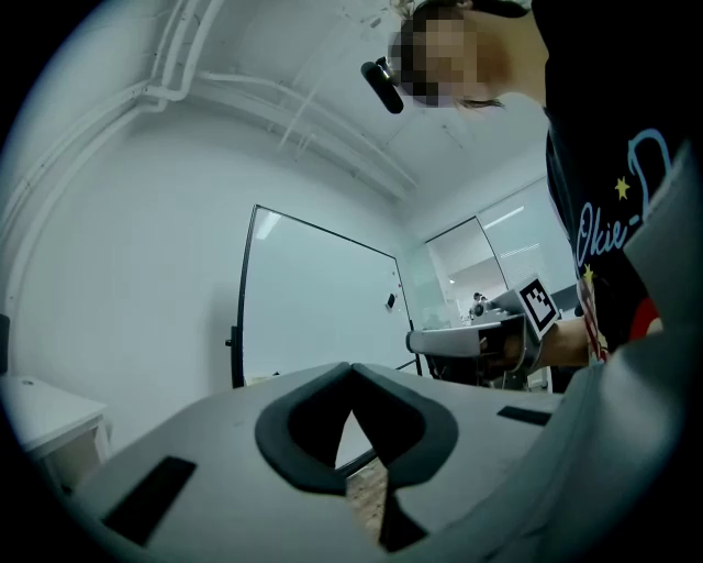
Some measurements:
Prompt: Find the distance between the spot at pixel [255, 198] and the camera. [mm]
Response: around 1109 millimeters

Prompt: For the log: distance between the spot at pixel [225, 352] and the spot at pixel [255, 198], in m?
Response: around 1.10 meters

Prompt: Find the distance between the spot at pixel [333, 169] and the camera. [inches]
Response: around 79 inches

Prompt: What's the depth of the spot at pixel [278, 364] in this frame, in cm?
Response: around 52 centimeters

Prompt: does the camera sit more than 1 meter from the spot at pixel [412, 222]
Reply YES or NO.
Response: YES

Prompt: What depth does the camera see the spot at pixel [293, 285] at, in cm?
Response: around 67 centimeters

